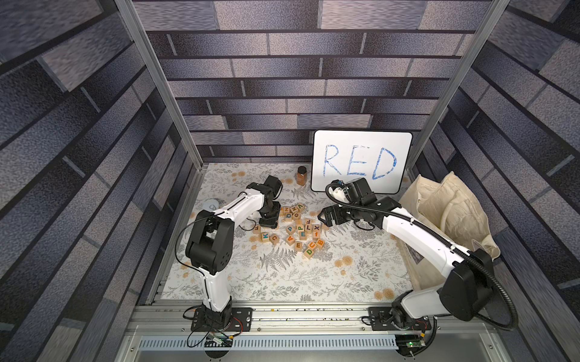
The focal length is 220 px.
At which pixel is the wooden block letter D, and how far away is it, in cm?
(308, 253), 88.2 cm
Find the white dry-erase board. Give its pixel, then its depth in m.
(381, 157), 0.966 m
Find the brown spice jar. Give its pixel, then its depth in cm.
(302, 175), 107.9 cm
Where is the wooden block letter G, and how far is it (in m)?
(274, 238), 0.921 m
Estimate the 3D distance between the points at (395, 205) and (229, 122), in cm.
84.1
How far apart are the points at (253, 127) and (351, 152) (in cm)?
49.4
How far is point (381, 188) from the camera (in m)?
1.010
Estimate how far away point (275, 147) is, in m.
1.193
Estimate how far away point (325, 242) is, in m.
0.940
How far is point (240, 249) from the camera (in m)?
0.922
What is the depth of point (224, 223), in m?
0.506
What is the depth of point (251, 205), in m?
0.642
